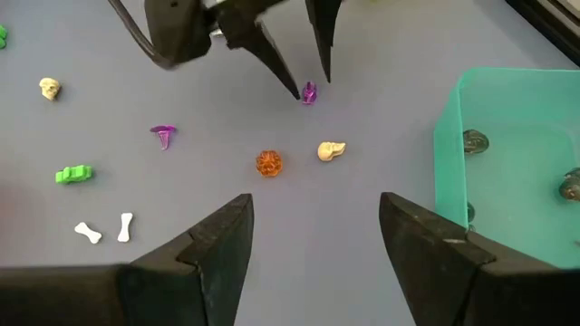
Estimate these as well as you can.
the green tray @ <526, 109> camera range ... 234mm.
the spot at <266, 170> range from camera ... 257mm.
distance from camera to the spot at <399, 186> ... 248mm.
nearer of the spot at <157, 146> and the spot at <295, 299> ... The spot at <295, 299>.
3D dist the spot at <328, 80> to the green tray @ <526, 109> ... 160mm.
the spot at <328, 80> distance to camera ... 261mm.
